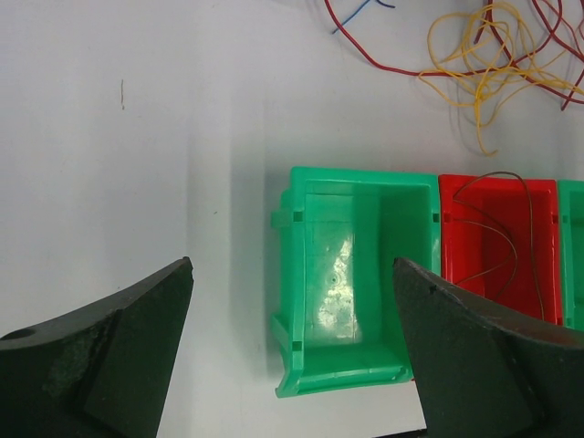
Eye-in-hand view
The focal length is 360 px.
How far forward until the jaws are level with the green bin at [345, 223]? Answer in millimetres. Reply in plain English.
The fingertips would come level with the green bin at [345, 223] after a forward move of 134 millimetres.
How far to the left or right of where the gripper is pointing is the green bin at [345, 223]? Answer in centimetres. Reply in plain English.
For the fingers to line up with the green bin at [345, 223], the hand should shift 5.0 centimetres to the right.
